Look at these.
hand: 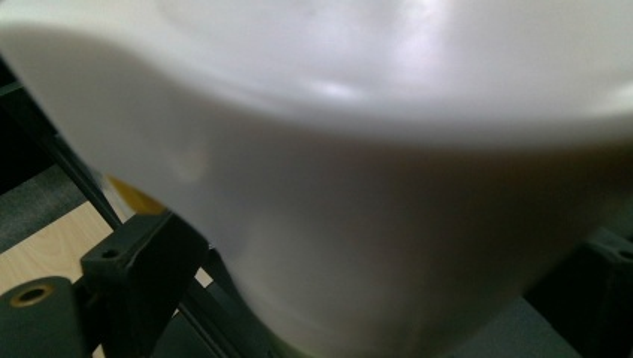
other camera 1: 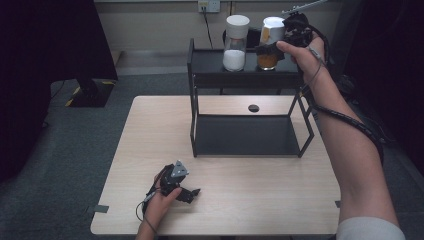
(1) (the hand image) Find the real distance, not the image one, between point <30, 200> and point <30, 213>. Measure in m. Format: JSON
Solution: {"estimate_m": 0.07}
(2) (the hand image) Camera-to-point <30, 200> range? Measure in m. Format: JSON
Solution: {"estimate_m": 1.43}
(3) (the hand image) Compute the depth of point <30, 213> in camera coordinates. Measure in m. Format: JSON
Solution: {"estimate_m": 1.40}
